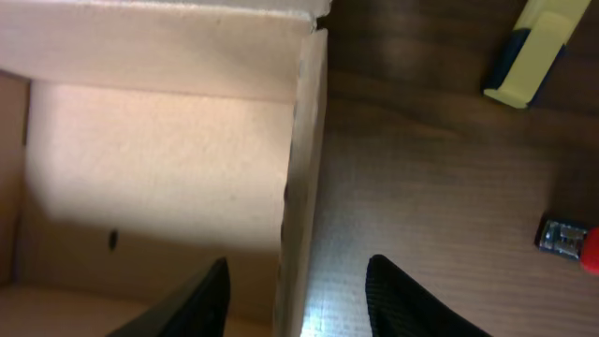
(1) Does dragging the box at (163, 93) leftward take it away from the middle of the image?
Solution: yes
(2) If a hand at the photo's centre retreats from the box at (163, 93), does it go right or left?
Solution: right
